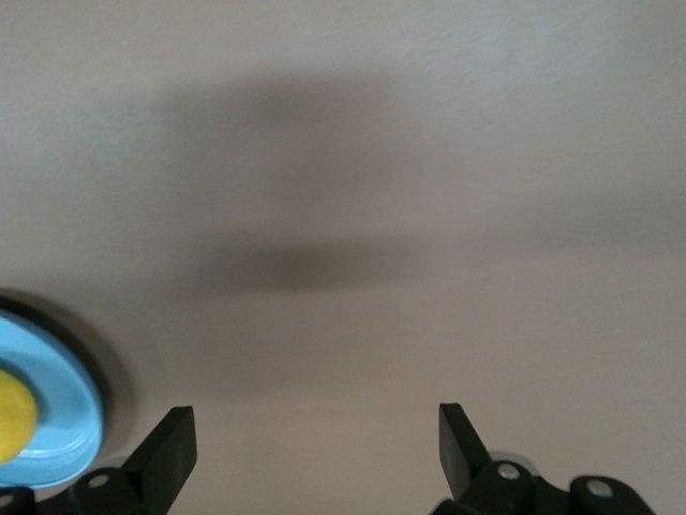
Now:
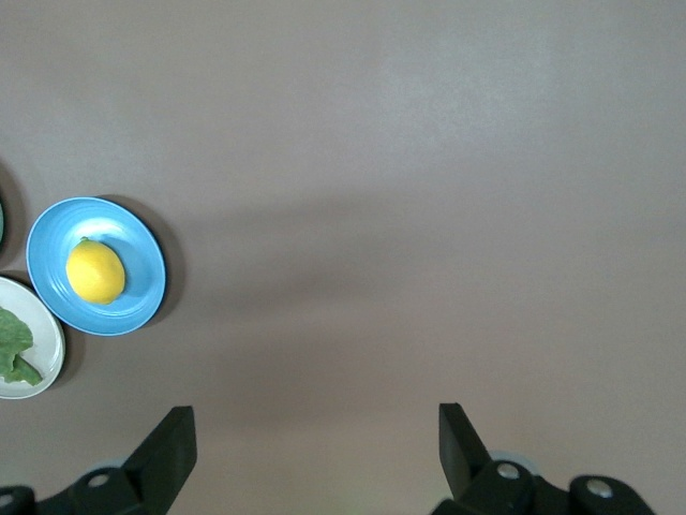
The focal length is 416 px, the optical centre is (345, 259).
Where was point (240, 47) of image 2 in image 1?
[206, 46]
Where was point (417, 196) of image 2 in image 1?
[516, 317]
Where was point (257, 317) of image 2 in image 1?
[250, 459]
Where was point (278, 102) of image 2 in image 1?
[280, 153]
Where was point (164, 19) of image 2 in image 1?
out of view
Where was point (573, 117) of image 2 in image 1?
out of view
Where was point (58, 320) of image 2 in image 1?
out of view
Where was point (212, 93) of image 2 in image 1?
[158, 132]
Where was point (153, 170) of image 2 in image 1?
[67, 254]
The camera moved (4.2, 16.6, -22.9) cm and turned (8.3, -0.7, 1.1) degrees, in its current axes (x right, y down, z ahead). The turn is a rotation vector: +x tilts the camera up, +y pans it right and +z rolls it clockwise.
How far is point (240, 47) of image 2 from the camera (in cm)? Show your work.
Same point in image 1: (206, 46)
Lens distortion: small
Corrected for the turn = (206, 46) rotated by (-8.3, 0.7, -1.1) degrees = (216, 120)
Parallax in y = 120 - 47 = 73 px
Pixels from centre = 120 - 259 = -139 px
Depth = (focal length × move down - pixels from centre × move ahead) / parallax = (416 × 16.6 - (-139) × (-22.9)) / 73 = (6905.6 - 3183.1) / 73 = 3722.5 / 73 = 51.0 cm
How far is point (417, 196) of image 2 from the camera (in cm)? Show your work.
Same point in image 1: (516, 317)
Lens distortion: small
Corrected for the turn = (516, 317) rotated by (-8.3, 0.7, -1.1) degrees = (529, 377)
Parallax in y = 377 - 196 = 181 px
Pixels from centre = 377 - 259 = 118 px
Depth = (focal length × move down - pixels from centre × move ahead) / parallax = (416 × 16.6 - 118 × (-22.9)) / 181 = (6905.6 - (-2702.2)) / 181 = 9607.8 / 181 = 53.1 cm
